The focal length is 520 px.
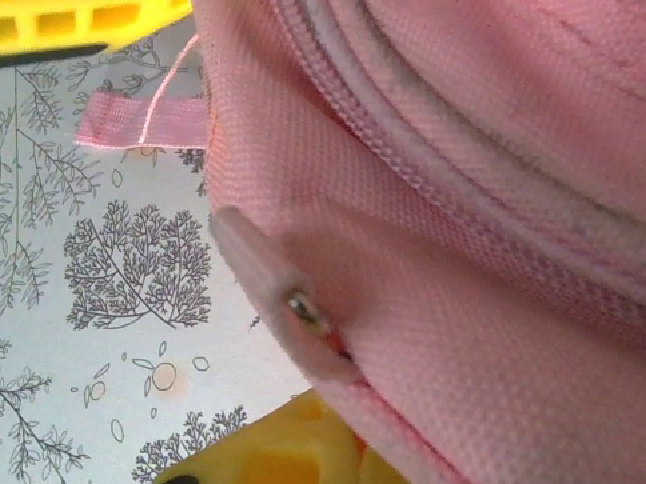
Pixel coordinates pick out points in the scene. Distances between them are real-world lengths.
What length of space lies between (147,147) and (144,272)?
0.057 metres

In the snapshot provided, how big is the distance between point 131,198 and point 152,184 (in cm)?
1.0

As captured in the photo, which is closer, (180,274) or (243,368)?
(243,368)

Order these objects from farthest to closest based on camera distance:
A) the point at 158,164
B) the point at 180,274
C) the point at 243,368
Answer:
the point at 158,164 > the point at 180,274 > the point at 243,368

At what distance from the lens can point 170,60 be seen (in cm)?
23.7

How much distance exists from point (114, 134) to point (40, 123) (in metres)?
0.045

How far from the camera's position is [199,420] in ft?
0.560

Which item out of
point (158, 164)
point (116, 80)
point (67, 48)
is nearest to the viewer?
point (67, 48)

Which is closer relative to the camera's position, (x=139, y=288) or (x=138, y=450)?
(x=138, y=450)

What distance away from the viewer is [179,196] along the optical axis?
8.12 inches

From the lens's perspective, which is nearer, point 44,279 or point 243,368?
point 243,368

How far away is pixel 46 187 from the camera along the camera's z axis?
0.757 feet

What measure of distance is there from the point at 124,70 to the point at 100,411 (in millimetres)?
151

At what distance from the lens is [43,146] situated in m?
0.241

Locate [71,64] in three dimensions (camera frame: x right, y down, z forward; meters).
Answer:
(-0.123, -0.087, 0.257)

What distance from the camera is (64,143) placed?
0.237 m

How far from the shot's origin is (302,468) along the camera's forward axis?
0.074 meters

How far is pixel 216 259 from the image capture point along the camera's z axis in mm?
190

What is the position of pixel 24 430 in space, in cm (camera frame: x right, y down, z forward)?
(-10.4, 6.5, 18.9)

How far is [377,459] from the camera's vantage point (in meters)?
0.065

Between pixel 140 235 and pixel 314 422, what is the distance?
147 mm

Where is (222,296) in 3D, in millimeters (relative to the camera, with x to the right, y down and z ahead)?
(-35, 19, 184)

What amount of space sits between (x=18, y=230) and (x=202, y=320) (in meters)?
0.102
